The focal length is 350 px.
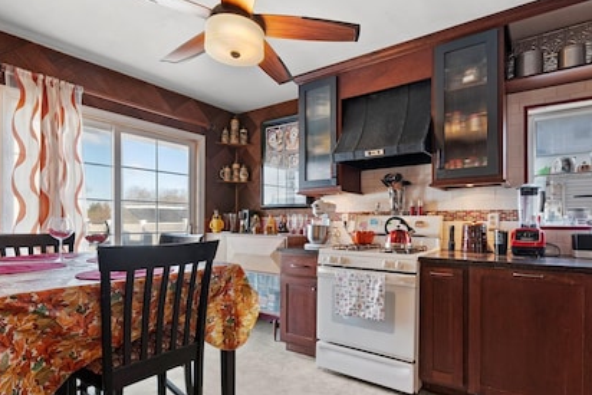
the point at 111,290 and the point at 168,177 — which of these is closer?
the point at 111,290

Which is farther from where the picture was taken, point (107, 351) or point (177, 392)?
point (177, 392)

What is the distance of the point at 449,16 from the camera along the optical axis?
2362 millimetres

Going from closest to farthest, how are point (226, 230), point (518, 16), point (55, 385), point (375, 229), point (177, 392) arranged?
point (55, 385) → point (177, 392) → point (518, 16) → point (375, 229) → point (226, 230)

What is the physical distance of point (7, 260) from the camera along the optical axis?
1909mm

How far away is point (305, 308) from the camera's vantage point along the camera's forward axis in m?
2.91

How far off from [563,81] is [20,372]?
318 cm

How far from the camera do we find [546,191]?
2303mm

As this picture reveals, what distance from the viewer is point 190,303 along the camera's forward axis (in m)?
1.48

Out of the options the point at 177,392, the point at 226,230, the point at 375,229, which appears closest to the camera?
the point at 177,392

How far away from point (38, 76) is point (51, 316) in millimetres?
2468

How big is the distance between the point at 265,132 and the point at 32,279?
3.18 meters

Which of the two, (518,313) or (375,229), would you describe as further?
(375,229)

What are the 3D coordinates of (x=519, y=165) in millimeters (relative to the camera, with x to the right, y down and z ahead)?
(1678, -234, 2401)

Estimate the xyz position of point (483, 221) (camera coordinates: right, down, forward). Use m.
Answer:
(1.49, 0.20, 2.54)

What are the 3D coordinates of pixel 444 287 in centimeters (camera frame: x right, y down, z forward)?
(98, 59, 210)

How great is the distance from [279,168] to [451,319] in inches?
106

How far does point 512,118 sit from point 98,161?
11.9ft

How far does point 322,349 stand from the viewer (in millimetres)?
2579

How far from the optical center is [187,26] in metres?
2.73

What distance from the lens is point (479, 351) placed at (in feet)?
6.31

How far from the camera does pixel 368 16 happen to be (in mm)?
2443

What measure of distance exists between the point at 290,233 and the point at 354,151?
56.4 inches
